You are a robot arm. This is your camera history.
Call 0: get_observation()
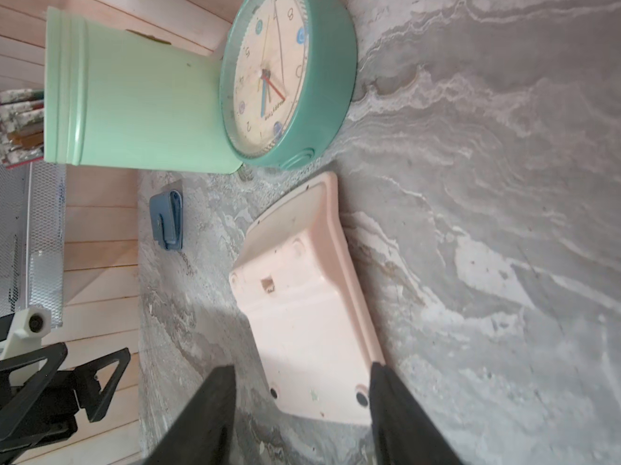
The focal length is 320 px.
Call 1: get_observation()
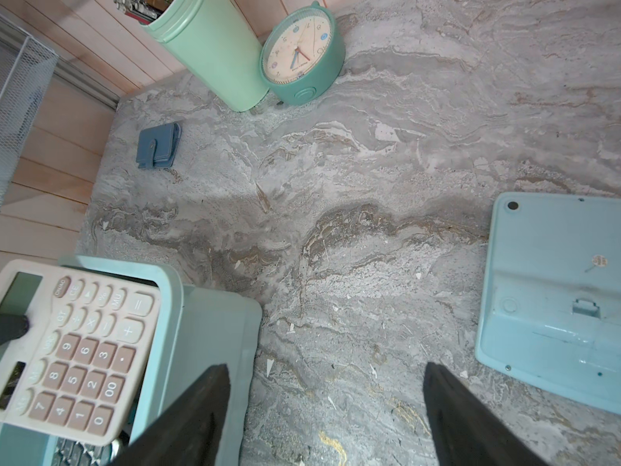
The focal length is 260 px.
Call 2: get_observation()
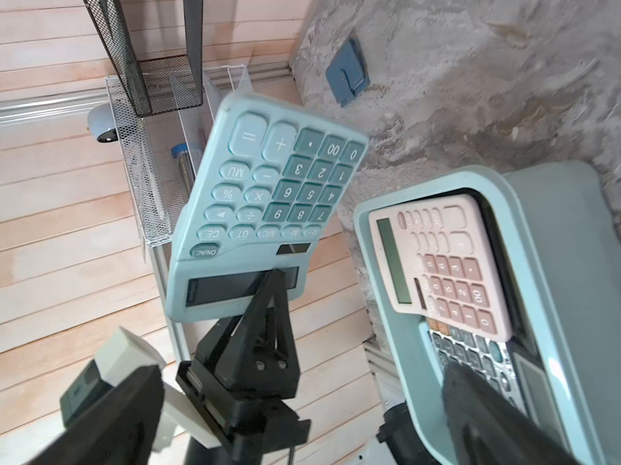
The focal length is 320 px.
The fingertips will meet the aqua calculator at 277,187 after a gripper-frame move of two centimetres to the left, one centimetre up and eleven centimetres forward.
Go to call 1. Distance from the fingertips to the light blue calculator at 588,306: twenty-one centimetres.
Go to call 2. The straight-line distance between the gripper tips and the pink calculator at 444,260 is twenty-four centimetres.
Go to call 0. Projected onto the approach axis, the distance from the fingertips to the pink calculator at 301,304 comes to nine centimetres.
